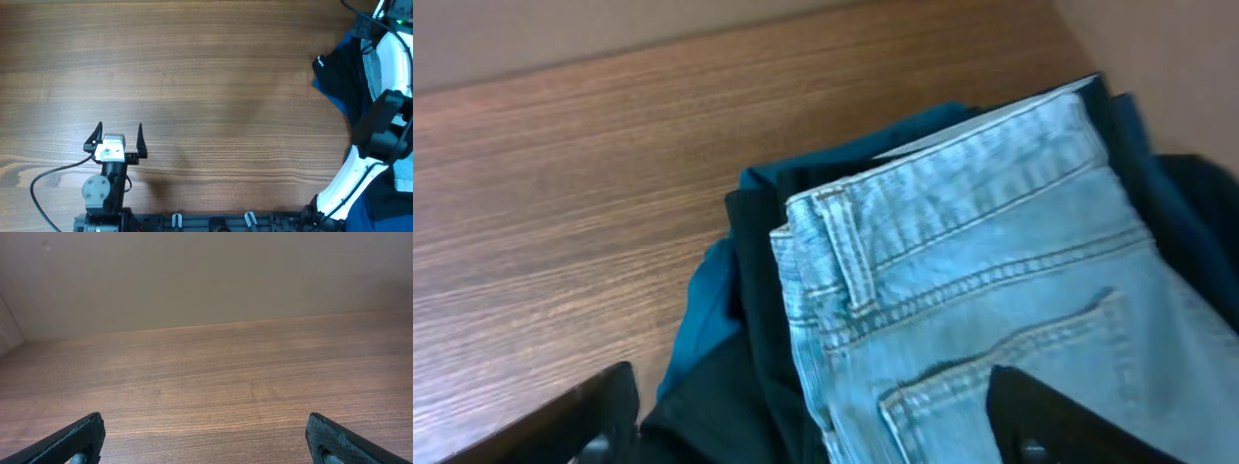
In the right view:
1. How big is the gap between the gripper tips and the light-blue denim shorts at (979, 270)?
About 118 millimetres
